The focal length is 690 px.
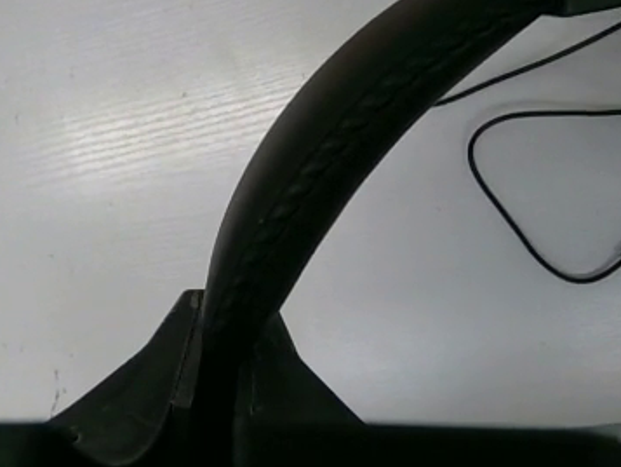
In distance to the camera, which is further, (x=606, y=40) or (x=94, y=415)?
(x=606, y=40)

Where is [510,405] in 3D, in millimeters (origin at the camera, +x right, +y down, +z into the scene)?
(131, 113, 461)

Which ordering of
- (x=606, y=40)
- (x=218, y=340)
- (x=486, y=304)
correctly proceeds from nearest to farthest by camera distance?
(x=218, y=340), (x=606, y=40), (x=486, y=304)

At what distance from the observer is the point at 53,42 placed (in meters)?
0.442

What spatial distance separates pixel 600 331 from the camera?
44.7 centimetres

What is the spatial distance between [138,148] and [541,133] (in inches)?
10.11

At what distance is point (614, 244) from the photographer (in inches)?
17.17

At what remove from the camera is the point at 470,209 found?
43.9 centimetres

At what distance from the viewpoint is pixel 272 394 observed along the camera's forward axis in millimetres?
87

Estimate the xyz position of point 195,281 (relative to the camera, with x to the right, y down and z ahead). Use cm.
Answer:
(-7.9, 3.3, 46.4)

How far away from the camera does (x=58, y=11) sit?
438mm

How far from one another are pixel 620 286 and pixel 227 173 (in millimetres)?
259

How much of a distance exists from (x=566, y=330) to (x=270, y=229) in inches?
15.48

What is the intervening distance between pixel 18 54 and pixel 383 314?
0.300 meters

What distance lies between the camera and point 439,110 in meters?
0.430

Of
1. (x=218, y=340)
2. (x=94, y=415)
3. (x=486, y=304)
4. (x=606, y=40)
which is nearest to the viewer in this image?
(x=94, y=415)

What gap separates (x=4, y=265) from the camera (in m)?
0.474

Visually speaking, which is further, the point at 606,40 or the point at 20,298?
the point at 20,298

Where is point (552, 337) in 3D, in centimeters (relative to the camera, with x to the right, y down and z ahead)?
(15.5, 6.6, 45.0)

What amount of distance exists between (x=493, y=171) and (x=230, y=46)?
0.183 meters

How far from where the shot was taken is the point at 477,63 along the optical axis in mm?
98

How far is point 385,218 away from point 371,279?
41 millimetres

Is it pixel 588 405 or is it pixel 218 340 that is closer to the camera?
pixel 218 340
